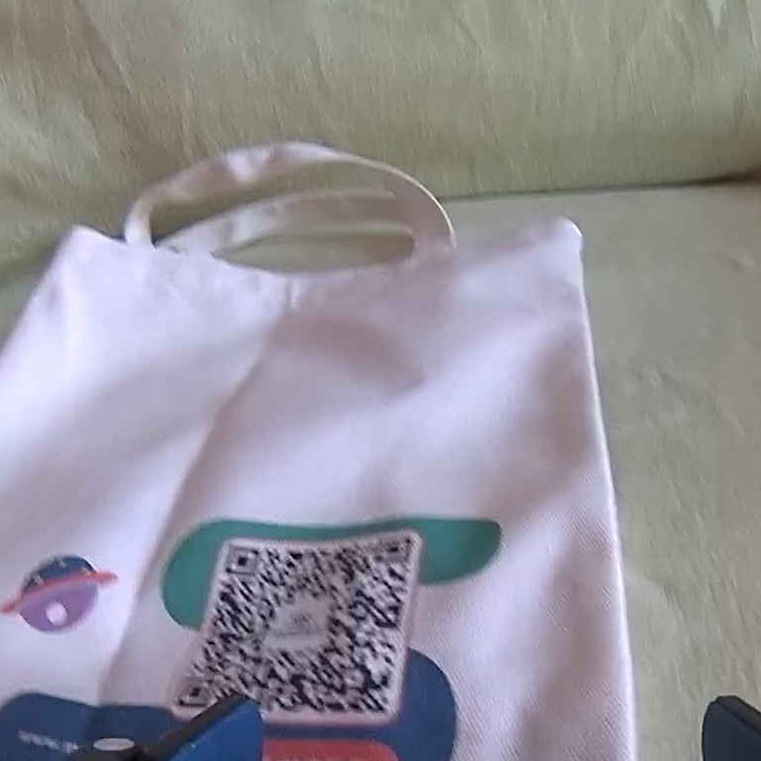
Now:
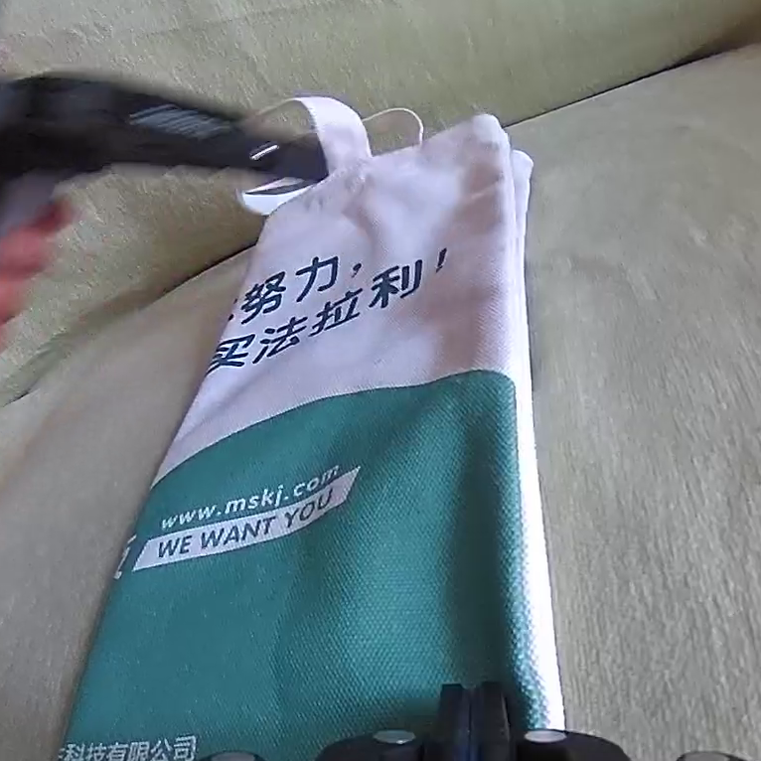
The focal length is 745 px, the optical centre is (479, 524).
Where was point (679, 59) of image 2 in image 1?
[708, 177]
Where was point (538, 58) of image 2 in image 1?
[587, 140]
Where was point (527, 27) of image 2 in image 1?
[588, 108]
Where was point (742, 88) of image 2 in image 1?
out of view
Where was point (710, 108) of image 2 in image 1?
[747, 242]
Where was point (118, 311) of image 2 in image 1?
hidden
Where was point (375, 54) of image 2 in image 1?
[437, 86]
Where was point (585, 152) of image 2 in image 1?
[628, 250]
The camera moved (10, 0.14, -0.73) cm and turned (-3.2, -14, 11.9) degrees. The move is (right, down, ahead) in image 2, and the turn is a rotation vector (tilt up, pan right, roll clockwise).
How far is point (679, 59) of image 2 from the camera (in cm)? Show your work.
In image 1: (708, 177)
Lens distortion: too large to triangulate
Depth by eye ≈ 51.2 cm
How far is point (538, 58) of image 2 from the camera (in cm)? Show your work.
In image 1: (587, 140)
Lens distortion: too large to triangulate
Depth by eye ≈ 51.2 cm
